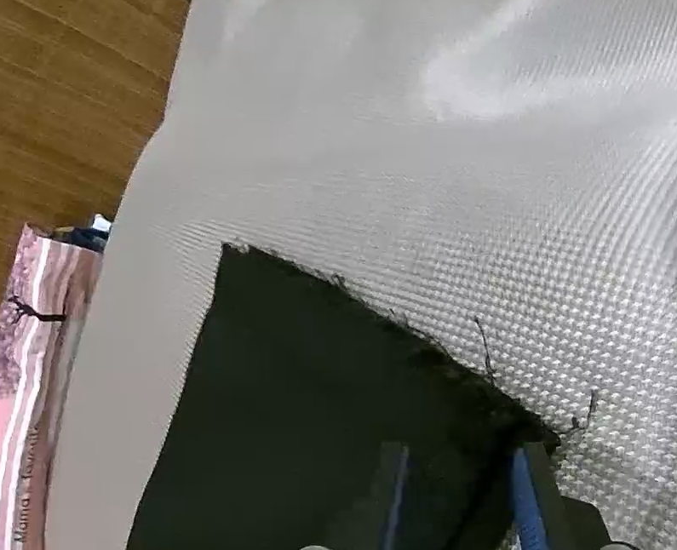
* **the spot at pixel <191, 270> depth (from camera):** 35.0cm
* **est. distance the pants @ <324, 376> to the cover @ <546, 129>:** 13.5cm
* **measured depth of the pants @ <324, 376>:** 19.5cm
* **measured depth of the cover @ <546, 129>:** 20.3cm
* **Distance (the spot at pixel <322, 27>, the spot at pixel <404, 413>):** 36.5cm
